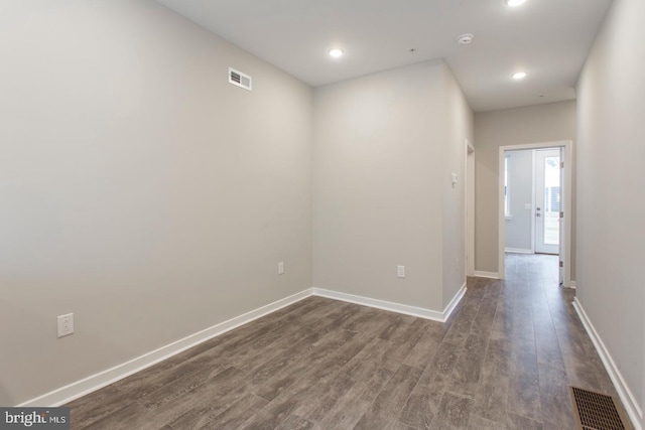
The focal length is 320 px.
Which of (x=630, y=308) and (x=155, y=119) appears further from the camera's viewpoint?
(x=155, y=119)

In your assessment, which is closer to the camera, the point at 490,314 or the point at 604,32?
the point at 604,32

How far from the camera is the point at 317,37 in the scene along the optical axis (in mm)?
2920

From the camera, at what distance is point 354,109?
3.84 m

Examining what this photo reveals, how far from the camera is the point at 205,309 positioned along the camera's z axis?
2809mm

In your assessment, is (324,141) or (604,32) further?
(324,141)

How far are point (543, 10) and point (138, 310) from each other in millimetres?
3800

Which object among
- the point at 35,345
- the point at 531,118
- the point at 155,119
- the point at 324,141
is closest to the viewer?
the point at 35,345

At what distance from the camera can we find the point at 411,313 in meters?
3.49

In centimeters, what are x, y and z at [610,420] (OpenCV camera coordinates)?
(160, 114, 177)

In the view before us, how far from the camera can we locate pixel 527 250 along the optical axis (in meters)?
7.46

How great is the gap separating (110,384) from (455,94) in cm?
427

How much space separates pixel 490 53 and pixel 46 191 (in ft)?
12.6

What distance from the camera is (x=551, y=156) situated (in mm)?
7359

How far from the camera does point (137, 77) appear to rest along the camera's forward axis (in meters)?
2.28

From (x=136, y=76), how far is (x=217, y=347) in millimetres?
2183

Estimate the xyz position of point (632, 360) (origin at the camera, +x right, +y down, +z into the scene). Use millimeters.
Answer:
(1790, 838, 1844)

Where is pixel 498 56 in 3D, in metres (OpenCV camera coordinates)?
(1.80, -1.62, 3.26)

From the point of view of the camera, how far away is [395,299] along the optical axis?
3627 millimetres

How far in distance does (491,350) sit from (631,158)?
169 centimetres

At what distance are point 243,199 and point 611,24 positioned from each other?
329cm

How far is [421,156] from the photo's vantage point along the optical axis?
11.1 feet

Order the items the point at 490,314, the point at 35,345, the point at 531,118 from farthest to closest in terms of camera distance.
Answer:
the point at 531,118 > the point at 490,314 > the point at 35,345
